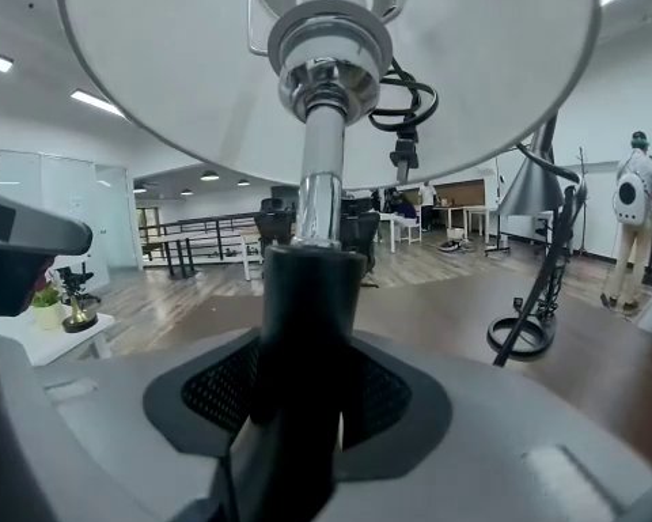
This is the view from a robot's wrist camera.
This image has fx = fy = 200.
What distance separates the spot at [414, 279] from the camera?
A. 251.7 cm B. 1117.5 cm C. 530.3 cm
A

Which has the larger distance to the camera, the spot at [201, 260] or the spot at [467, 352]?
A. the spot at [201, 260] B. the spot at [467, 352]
A

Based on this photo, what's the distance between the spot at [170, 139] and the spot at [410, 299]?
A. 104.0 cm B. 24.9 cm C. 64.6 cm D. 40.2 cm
C

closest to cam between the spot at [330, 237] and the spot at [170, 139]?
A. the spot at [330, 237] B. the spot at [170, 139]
A

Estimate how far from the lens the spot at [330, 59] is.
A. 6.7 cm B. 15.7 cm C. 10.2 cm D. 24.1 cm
A

